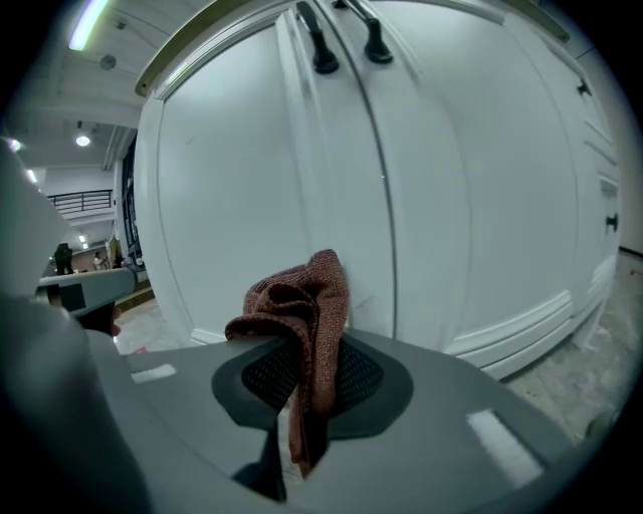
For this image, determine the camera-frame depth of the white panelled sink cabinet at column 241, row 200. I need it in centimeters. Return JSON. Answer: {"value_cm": 10.5}
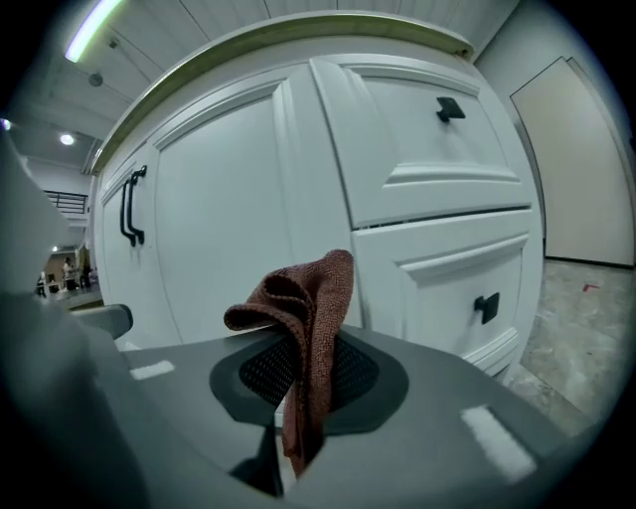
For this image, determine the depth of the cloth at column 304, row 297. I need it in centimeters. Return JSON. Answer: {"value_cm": 8.8}
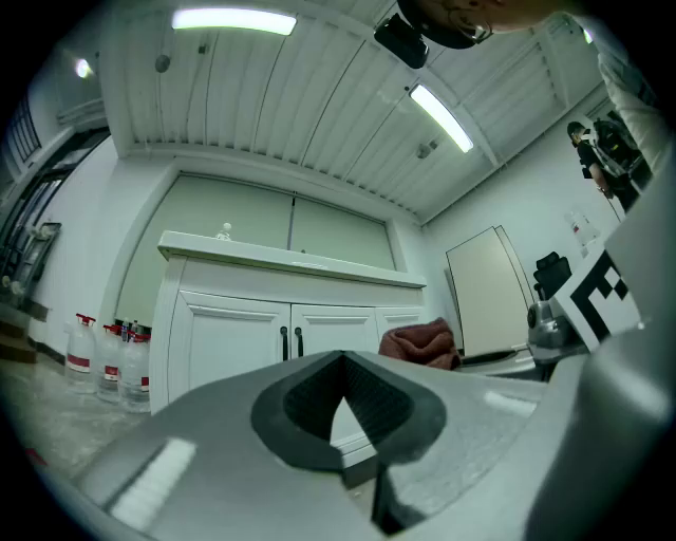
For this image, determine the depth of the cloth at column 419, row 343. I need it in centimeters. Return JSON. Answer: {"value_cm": 10.6}
